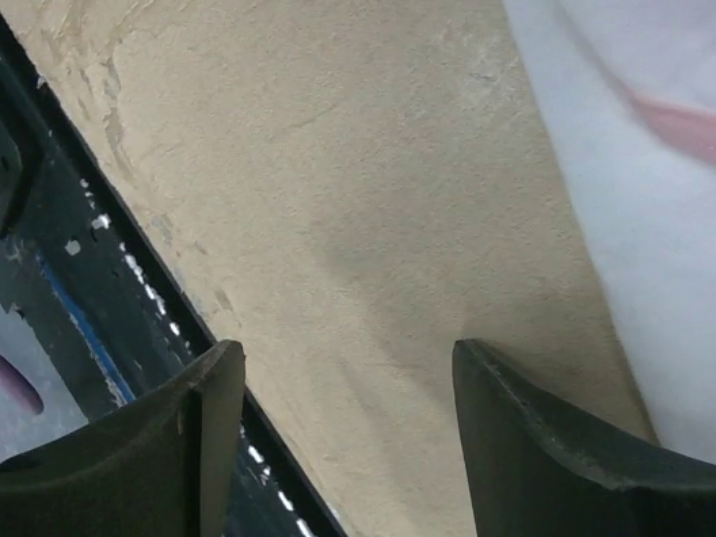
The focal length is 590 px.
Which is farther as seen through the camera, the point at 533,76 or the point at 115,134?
the point at 115,134

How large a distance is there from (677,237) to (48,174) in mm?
235

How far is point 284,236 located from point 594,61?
0.099 meters

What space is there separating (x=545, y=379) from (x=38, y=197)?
225mm

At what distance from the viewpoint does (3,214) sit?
263 millimetres

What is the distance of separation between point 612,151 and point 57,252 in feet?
0.775

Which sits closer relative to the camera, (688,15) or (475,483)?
(688,15)

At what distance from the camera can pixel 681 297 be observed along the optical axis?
0.117 m

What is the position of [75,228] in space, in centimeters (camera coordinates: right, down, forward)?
(-12.0, -1.7, 24.8)

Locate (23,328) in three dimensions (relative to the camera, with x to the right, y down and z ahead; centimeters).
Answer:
(-17.8, 3.2, 30.9)

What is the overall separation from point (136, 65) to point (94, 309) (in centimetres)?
11.6

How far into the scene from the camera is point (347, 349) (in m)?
0.178

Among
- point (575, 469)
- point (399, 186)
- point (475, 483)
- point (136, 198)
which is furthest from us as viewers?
point (136, 198)

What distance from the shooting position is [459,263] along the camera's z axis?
14.5 cm

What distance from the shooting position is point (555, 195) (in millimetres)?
125

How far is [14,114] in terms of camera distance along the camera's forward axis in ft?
0.796

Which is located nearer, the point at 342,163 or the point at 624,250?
the point at 624,250

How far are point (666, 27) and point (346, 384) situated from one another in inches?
4.96

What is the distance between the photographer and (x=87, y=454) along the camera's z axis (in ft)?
0.246

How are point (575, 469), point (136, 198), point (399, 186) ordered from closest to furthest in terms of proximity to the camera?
point (575, 469)
point (399, 186)
point (136, 198)

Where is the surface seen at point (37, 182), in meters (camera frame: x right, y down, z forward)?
(-0.138, -0.037, 0.252)

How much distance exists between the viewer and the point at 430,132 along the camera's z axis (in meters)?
0.139

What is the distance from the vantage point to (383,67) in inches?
5.55
